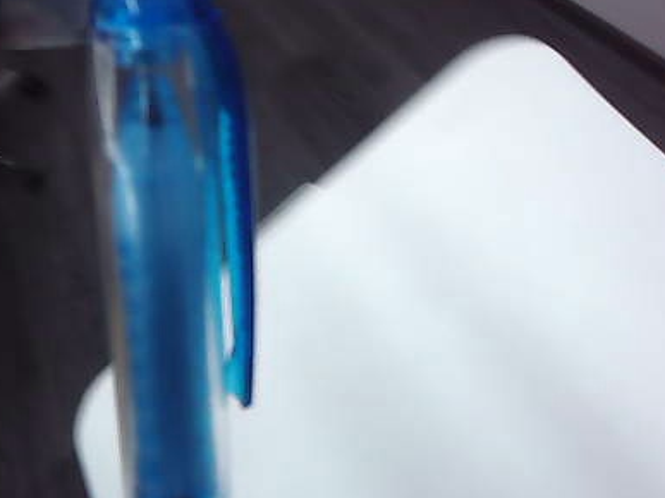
The pen located at x=165, y=304 sits 8 cm from the camera.
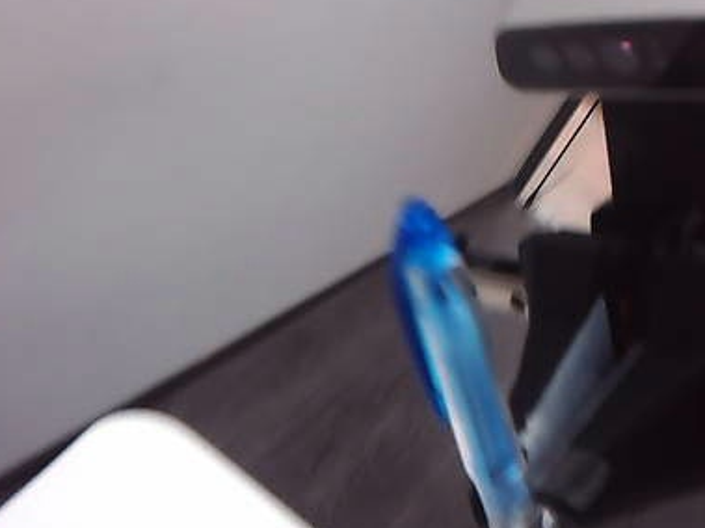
The pen located at x=473, y=426 sits 17 cm from the camera.
